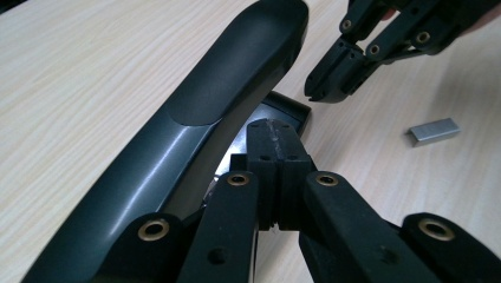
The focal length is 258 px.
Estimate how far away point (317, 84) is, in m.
0.161
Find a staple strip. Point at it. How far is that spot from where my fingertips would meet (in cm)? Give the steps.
Where the fingertips would meet: pixel (273, 145), depth ≈ 11.2 cm
Staple strip: pixel (435, 131), depth ≈ 19.2 cm
Ahead = object depth - fingertip depth = 19.2 - 11.2 = 8.0 cm
Right of the fingertips ≈ 13.0 cm
Down from the fingertips ≈ -1.0 cm
Distance = sqrt(ahead^2 + right^2 + down^2) = sqrt(8.0^2 + 13.0^2 + (-1.0)^2) = 15.3 cm
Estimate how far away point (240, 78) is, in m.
0.113
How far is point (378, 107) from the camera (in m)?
0.219
